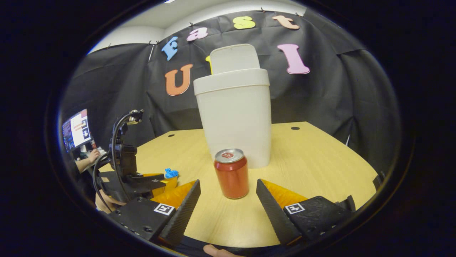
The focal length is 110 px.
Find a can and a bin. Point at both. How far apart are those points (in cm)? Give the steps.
Can: pixel (231, 174), depth ≈ 18.0 cm
Bin: pixel (235, 114), depth ≈ 26.7 cm
Gap across the image ≈ 12.7 cm
Depth gap = 26.7 − 18.0 = 8.7 cm
Distance = √(gap across the image² + depth gap²) = √(12.7² + 8.7²) = 15.4 cm
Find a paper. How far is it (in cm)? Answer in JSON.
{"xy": [171, 173], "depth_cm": 28.3}
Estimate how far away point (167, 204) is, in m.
0.076
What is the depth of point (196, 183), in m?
0.128
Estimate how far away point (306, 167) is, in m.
0.252
